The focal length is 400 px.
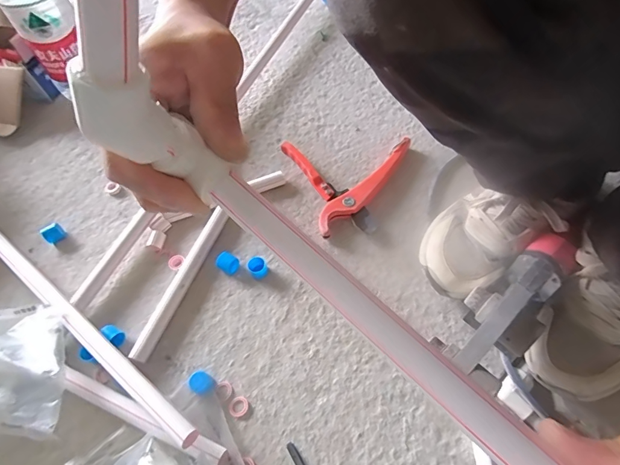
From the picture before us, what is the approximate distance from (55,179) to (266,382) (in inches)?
18.23

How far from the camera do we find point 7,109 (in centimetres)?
68.1

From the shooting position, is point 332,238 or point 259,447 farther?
point 332,238

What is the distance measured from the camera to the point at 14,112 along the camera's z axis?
0.681 meters

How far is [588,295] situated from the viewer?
0.411m

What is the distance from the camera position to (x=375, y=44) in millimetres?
225

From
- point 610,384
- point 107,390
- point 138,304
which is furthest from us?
point 138,304

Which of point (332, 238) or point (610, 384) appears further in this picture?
point (332, 238)

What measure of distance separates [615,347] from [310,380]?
1.069 ft

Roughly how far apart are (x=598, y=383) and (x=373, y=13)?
0.422 m

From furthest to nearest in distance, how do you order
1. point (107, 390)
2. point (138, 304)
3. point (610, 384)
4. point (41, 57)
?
1. point (41, 57)
2. point (138, 304)
3. point (107, 390)
4. point (610, 384)

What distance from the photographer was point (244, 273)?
530 mm

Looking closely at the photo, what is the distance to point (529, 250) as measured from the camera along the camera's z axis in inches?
17.15

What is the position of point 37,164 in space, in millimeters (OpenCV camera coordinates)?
(-427, -108, 662)

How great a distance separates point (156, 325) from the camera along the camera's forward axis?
494mm

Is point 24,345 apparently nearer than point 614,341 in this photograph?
No

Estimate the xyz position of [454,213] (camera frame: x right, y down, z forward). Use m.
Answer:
(0.184, -0.024, 0.502)

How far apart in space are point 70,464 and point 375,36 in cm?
49.1

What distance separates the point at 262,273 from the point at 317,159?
21.1 centimetres

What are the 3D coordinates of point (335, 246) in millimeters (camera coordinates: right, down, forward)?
(35, 18, 544)

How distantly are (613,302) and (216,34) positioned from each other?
0.445 m

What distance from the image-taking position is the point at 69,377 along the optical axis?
452 millimetres

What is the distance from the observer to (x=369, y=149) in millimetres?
633
